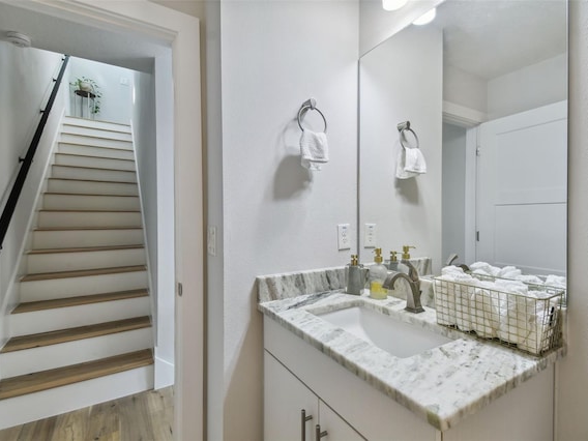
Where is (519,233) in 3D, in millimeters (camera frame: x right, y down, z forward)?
(695, 40, 925)

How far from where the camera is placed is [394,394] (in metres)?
0.60

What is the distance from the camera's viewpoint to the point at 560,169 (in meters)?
0.81

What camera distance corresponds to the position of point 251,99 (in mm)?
1161

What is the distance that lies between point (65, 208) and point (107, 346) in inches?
72.6

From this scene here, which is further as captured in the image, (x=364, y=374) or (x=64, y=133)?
(x=64, y=133)

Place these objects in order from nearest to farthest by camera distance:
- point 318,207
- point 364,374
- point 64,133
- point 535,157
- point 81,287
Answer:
point 364,374
point 535,157
point 318,207
point 81,287
point 64,133

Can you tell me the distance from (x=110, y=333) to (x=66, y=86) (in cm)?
430

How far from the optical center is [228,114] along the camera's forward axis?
1123mm

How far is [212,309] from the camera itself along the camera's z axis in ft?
4.04

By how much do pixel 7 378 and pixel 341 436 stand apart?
240cm

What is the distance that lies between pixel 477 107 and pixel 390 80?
0.44 metres

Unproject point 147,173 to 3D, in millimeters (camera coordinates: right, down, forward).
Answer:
(-1375, -443, 2852)

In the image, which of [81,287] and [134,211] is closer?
[81,287]

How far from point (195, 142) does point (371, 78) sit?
0.85 metres

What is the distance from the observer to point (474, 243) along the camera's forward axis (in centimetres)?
104

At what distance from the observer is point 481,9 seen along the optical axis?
1010mm

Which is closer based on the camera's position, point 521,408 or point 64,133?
point 521,408

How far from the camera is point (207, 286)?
1.29 meters

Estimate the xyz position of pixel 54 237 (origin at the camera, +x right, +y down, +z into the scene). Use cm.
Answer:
(-232, 16, 295)

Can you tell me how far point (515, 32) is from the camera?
3.05ft

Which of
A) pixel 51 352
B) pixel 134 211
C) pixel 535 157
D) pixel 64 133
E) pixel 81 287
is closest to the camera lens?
pixel 535 157

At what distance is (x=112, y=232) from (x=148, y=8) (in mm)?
2622
